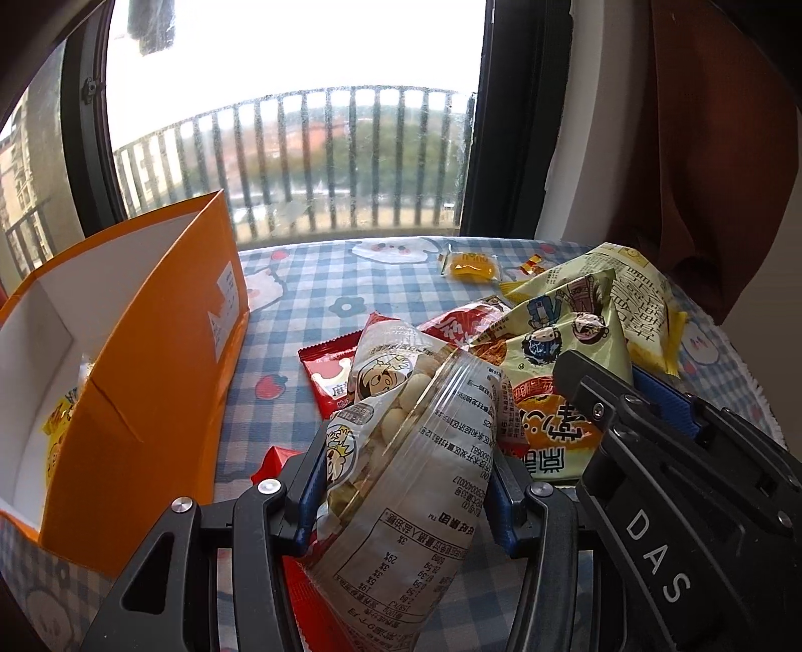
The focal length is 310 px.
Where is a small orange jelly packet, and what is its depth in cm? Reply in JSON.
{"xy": [463, 266], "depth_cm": 30.0}
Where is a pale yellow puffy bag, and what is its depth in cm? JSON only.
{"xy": [652, 324], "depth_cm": 15.8}
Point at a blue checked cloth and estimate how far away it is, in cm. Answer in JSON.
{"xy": [321, 291], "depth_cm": 28.0}
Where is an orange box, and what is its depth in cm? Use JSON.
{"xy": [151, 297], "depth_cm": 9.5}
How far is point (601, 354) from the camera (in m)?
0.11
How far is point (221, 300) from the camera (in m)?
0.18
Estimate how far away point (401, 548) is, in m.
0.07
